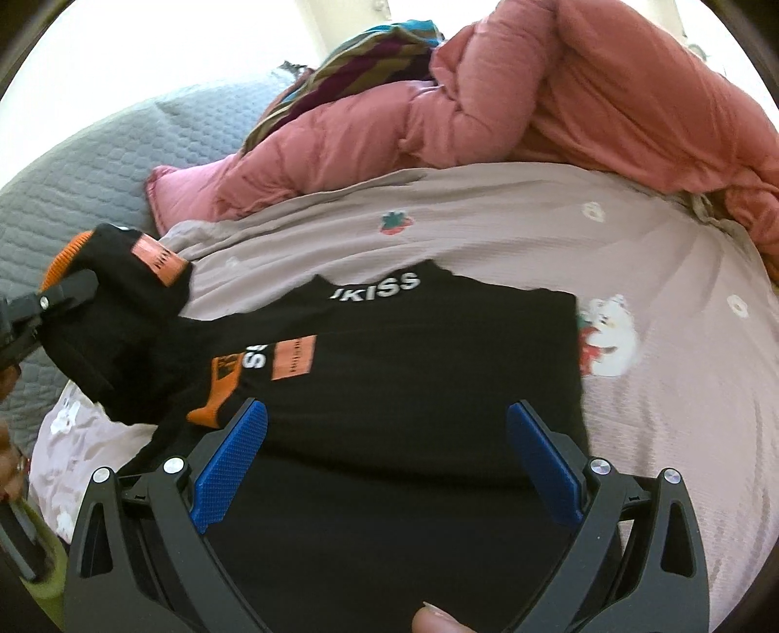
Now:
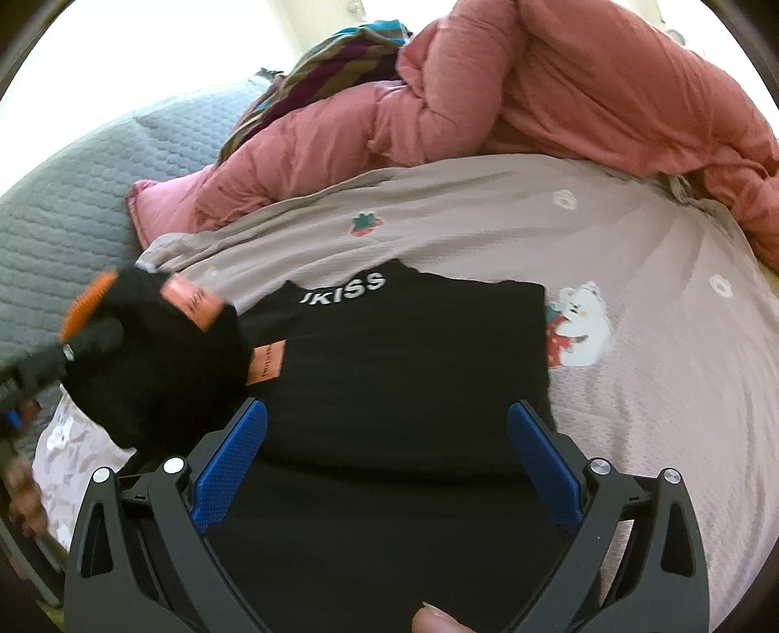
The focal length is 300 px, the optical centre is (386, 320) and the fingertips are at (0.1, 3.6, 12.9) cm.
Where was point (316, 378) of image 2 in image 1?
[348, 376]
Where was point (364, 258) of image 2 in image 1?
[396, 257]
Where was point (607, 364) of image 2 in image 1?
[635, 375]
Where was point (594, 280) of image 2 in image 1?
[622, 293]
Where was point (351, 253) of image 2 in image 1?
[382, 252]
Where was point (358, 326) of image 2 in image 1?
[389, 326]
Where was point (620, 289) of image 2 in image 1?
[646, 303]
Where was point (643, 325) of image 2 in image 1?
[667, 339]
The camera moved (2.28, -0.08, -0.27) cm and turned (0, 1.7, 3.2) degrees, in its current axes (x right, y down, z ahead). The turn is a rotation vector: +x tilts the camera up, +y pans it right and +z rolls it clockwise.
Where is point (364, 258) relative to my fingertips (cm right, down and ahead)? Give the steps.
In image 1: (396, 257)
Lens distortion: small
Corrected for the turn = (396, 257) rotated by (0, -1.7, -3.2) degrees = (384, 257)
Shift in x = 384 − 364 = 20 px
Pixels from centre = 384 − 386 = -2 px
Depth = (focal length × move right − pixels from centre × move ahead) ÷ shift = (300 × 2.28 − (-2) × (-0.27)) ÷ 20 = (684 − 0.54) ÷ 20 = 683.46 ÷ 20 = 34.2 cm
Right of the camera = (x − centre x) × depth ÷ focal length = (364 − 386) × 34.2 ÷ 300 = -2.5 cm
Down from the camera = (y − centre y) × depth ÷ focal length = (258 − 320) × 34.2 ÷ 300 = -7.1 cm
Offset = (right, down, depth) − fingertips = (-2.5, -7.1, 34.2) − (0.1, 3.6, 12.9) = (-2.6, -10.7, 21.3) cm
If I closed now, would that point be between the fingertips? no
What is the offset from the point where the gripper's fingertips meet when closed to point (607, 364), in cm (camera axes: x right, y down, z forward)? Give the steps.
In image 1: (635, 375)
Lens distortion: too large to triangulate
Depth by eye ≈ 17.6 cm
Right of the camera ≈ 16.4 cm
Down from the camera ≈ 3.3 cm
Offset = (right, down, depth) − fingertips = (16.4, 3.3, 17.6) − (0.1, 3.6, 12.9) = (16.3, -0.3, 4.7) cm
If I closed now, would that point be between the fingertips? no
